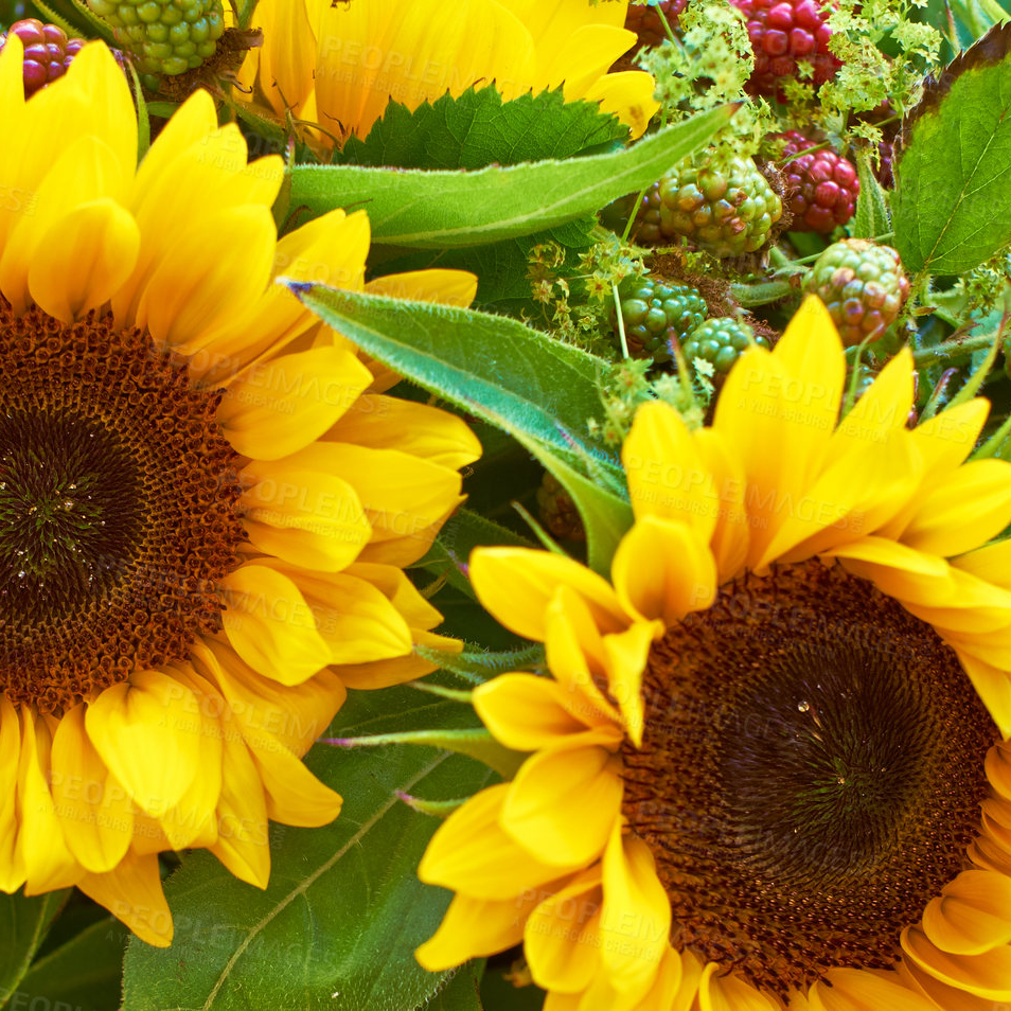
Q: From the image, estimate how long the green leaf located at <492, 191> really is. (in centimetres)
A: 6.1 centimetres.
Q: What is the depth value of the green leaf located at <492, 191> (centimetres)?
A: 21.8 centimetres.
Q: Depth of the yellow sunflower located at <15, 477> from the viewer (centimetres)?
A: 24.5 centimetres.
